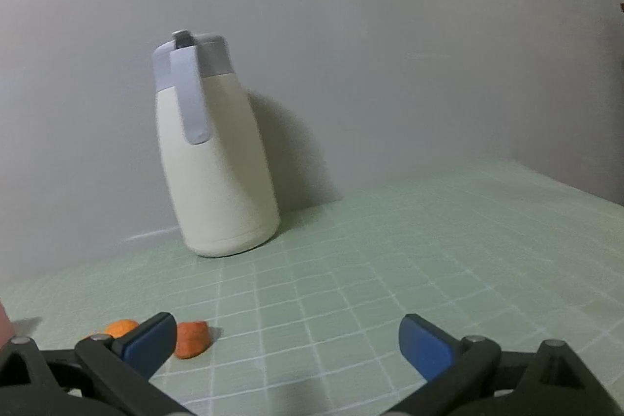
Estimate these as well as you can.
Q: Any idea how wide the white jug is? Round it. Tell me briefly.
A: It measures about 0.12 meters.
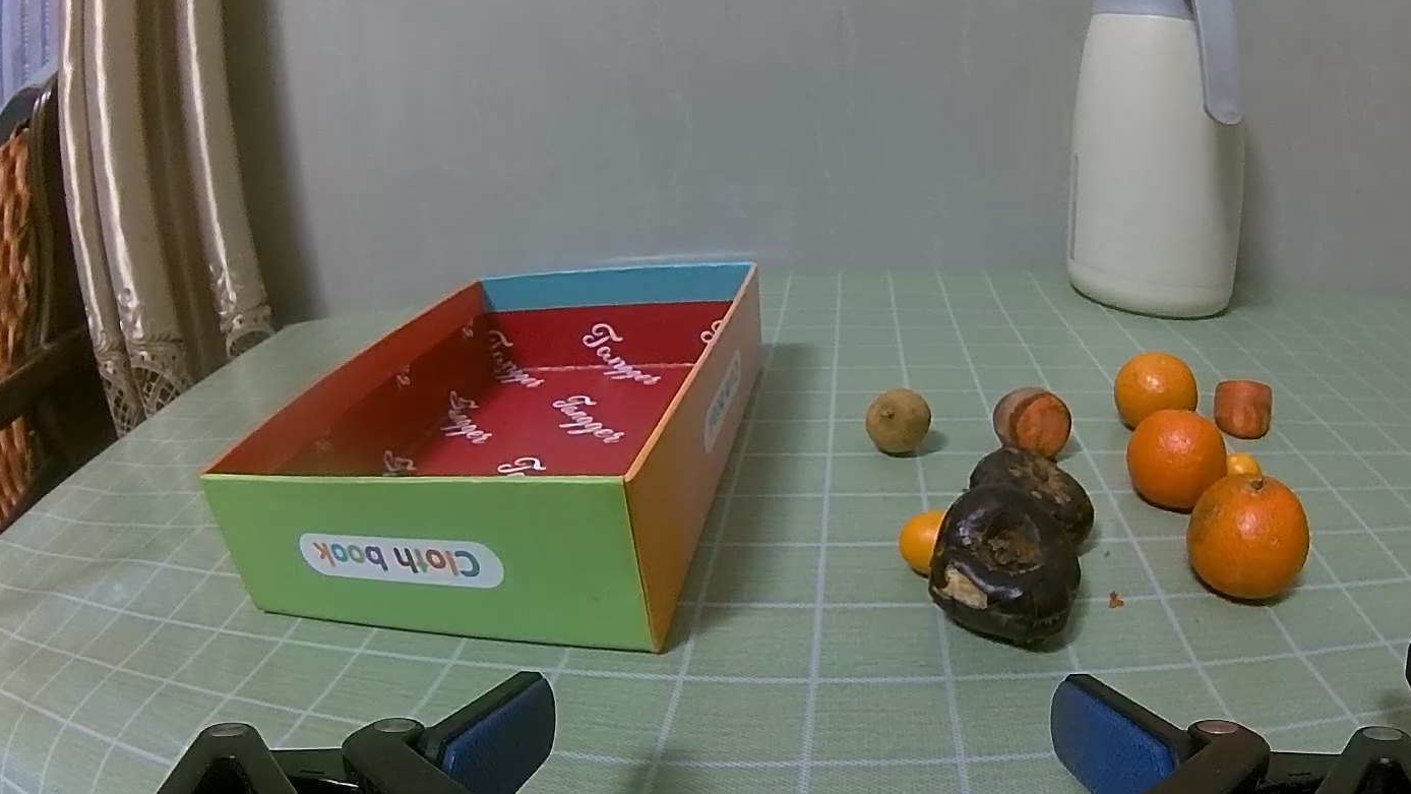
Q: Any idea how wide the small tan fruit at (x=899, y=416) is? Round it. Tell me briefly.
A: It measures about 0.03 meters.
